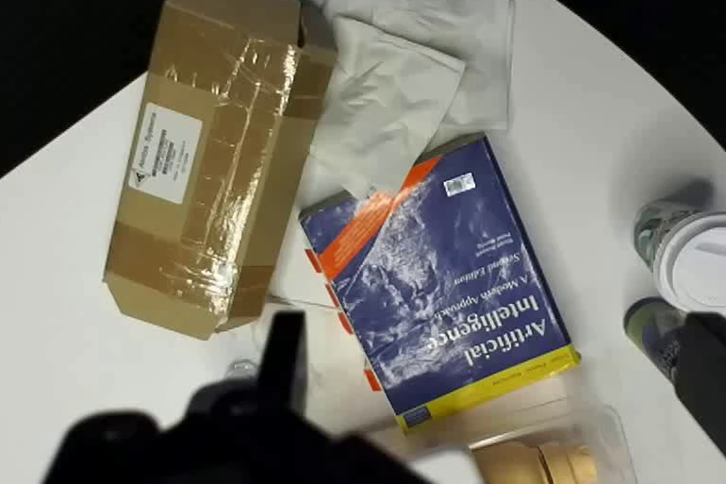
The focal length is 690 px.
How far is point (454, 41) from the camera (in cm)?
60.9
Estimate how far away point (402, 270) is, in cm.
63.7
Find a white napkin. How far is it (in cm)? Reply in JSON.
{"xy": [395, 79], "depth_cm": 60.5}
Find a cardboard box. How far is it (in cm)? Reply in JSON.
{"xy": [244, 41], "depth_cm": 55.8}
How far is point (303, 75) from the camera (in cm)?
56.9
